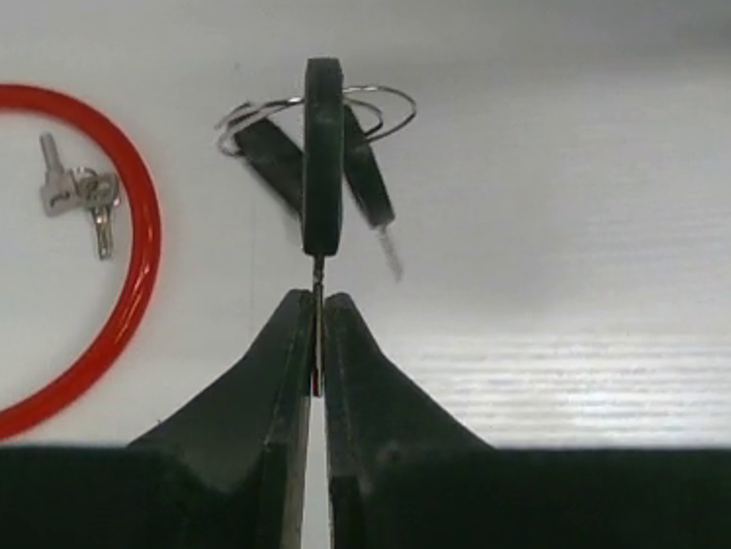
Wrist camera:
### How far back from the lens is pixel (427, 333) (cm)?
The distance between the lens and pixel (427, 333) is 32.6 cm.

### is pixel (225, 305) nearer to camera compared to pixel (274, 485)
No.

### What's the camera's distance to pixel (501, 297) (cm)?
Pixel (501, 297) sits 32.9 cm from the camera.

